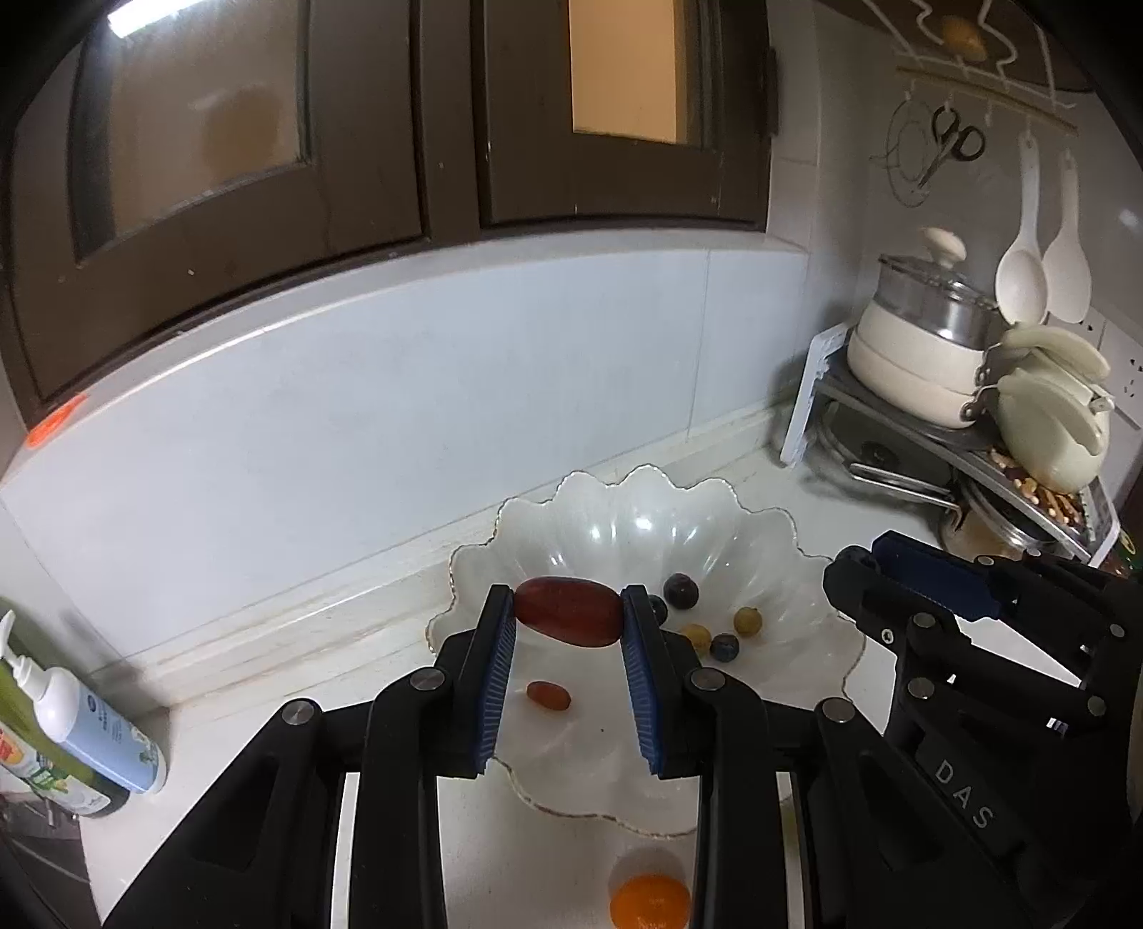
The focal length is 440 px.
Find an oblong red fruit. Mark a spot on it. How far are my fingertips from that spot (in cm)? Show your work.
Where the fingertips would meet: pixel (566, 599), depth ≈ 13.1 cm
Oblong red fruit: pixel (569, 612), depth ≈ 11.4 cm
Forward = object depth - fingertip depth = 11.4 - 13.1 = -1.7 cm
Right of the fingertips ≈ 0.1 cm
Down from the fingertips ≈ -0.1 cm
Distance = sqrt(forward^2 + right^2 + down^2) = sqrt((-1.7)^2 + 0.1^2 + (-0.1)^2) = 1.7 cm
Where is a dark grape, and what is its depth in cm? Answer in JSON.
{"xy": [680, 592], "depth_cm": 32.2}
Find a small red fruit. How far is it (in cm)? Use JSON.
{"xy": [549, 694], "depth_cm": 26.7}
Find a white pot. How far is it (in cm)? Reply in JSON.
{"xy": [921, 357], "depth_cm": 30.1}
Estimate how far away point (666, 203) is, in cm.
35.2
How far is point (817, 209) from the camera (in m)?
0.369
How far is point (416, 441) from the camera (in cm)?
28.3
